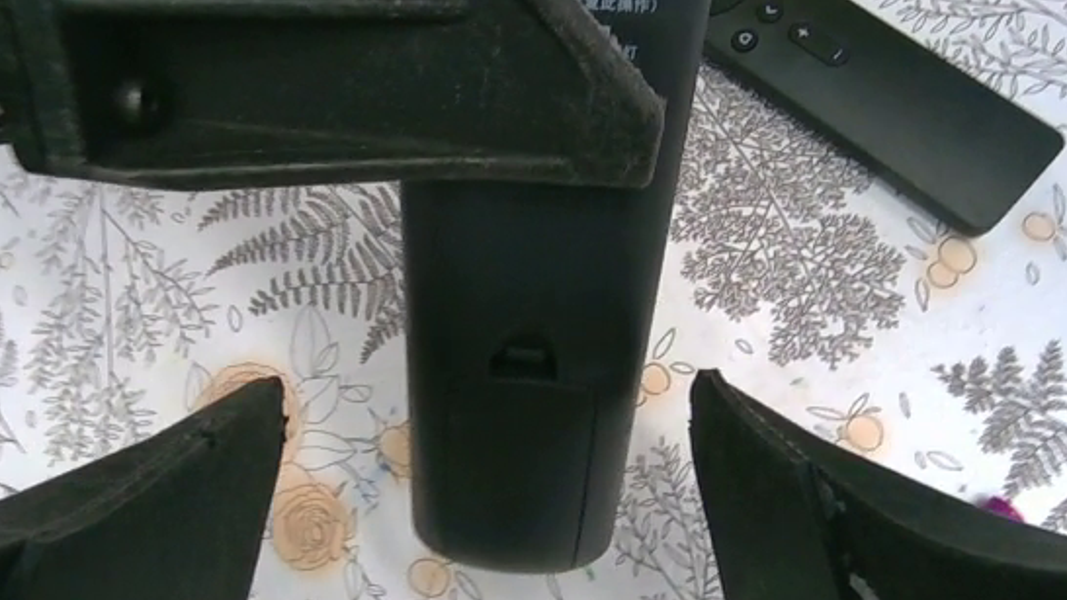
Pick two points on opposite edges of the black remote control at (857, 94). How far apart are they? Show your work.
Physical span ≈ 3.8 cm
Edge pixels: (830, 137), (898, 32)
Apparent span = √((898 − 830)² + (137 − 32)²) = 125 px
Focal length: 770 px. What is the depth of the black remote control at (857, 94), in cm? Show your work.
Distance from the camera = focal length × physical span / apparent span = 770 × 3.8 / 125 = 23.4 cm
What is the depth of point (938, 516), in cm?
8.2
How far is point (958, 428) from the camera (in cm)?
21.4
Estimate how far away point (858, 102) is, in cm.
22.7
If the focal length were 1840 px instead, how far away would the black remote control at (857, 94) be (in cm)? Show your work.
Distance from the camera = focal length × physical span / apparent span = 1840 × 3.8 / 125 = 55.9 cm
